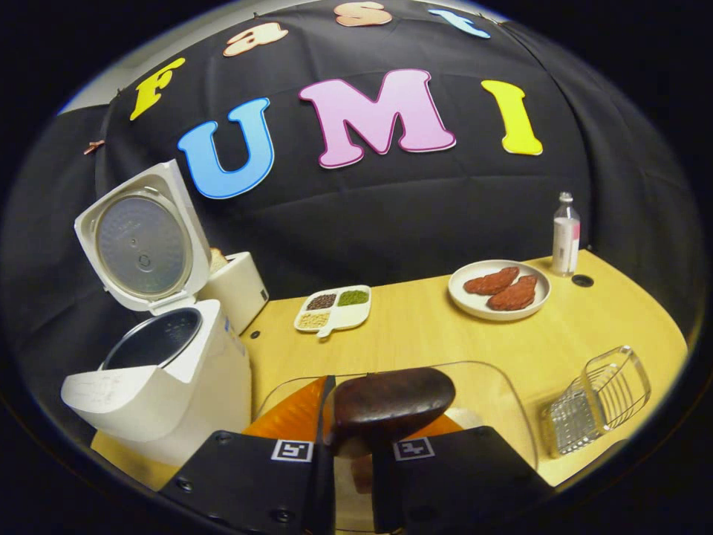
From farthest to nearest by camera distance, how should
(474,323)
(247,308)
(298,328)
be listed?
(247,308), (298,328), (474,323)

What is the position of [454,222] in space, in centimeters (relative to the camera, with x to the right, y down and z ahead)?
(25.8, -13.4, 58.1)

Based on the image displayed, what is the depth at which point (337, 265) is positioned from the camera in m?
0.641

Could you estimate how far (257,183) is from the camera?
553 millimetres

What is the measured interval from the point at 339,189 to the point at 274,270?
12.14 inches

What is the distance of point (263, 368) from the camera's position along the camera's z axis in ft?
1.144

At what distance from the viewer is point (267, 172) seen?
21.32 inches

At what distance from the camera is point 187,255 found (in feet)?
0.959

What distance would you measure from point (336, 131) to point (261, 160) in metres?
0.208

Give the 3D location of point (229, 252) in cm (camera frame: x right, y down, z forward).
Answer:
(-37.0, -5.3, 62.6)

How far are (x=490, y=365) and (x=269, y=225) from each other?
60.1 cm

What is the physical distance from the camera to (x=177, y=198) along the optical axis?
24.1cm

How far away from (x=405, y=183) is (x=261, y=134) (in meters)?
0.405

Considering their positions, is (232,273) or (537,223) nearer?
(232,273)

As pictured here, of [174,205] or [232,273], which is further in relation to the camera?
[232,273]

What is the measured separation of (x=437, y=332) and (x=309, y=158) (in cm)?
51.9

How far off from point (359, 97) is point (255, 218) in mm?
459

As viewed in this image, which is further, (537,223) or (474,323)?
(537,223)

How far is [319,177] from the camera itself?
0.549m

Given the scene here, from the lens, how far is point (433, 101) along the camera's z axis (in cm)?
45.1

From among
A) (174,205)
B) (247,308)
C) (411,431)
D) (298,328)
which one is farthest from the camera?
(247,308)

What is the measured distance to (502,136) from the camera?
0.475 metres

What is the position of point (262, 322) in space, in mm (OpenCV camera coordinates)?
(-216, 144, 509)
